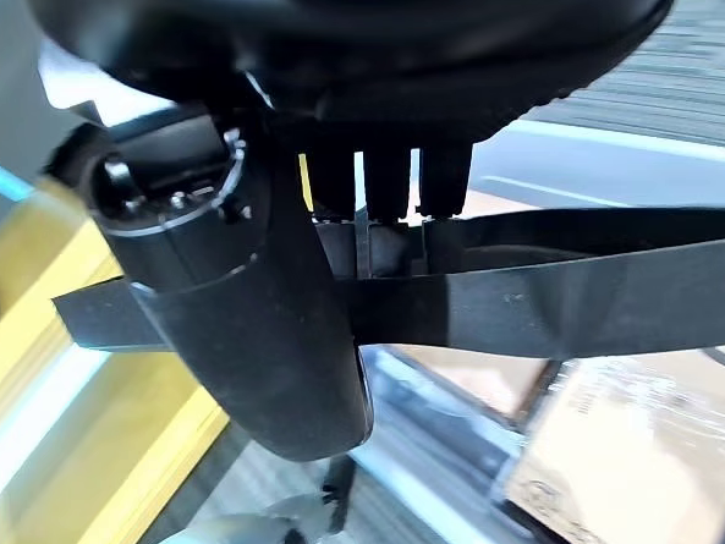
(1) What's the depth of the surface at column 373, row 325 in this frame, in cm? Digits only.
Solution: 9.5
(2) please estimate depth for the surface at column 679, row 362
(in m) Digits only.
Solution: 0.311
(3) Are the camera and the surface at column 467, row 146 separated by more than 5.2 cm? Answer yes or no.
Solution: Yes
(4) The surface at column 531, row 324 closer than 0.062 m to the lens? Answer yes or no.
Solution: No
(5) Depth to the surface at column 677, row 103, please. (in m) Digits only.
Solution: 0.812
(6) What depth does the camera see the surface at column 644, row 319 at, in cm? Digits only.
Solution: 7.8
